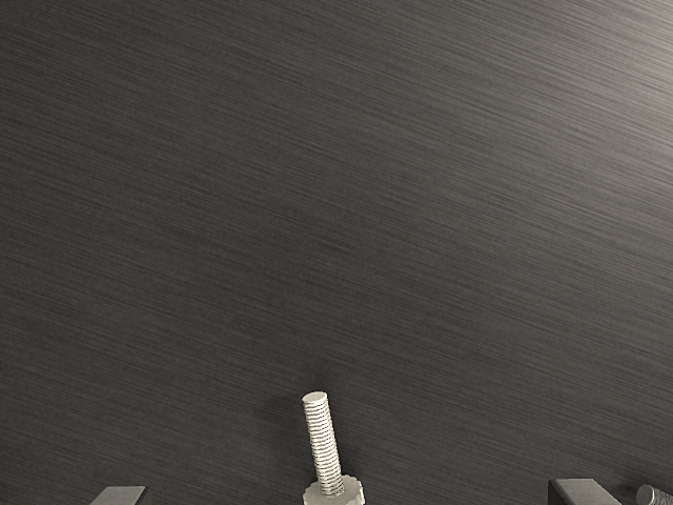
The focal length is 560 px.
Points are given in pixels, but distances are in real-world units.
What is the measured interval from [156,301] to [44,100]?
5.3 centimetres

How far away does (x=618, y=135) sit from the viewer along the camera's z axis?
0.13 m

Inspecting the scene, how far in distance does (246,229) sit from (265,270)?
11 millimetres

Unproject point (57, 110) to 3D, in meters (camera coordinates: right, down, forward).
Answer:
(-0.064, -0.033, 0.130)

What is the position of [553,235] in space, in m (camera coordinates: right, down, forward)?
(0.052, -0.004, 0.134)

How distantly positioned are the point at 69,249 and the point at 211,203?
0.118 feet

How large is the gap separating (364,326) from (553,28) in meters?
0.08

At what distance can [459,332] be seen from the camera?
0.452ft

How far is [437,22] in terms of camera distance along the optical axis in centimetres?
12.7

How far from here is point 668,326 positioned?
138 millimetres

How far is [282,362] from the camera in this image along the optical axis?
0.456ft

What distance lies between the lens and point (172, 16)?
0.13 metres

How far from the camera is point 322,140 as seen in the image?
5.16 inches

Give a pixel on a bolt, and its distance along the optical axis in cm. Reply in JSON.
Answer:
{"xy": [327, 459], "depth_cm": 13.2}

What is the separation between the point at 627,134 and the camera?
131 mm
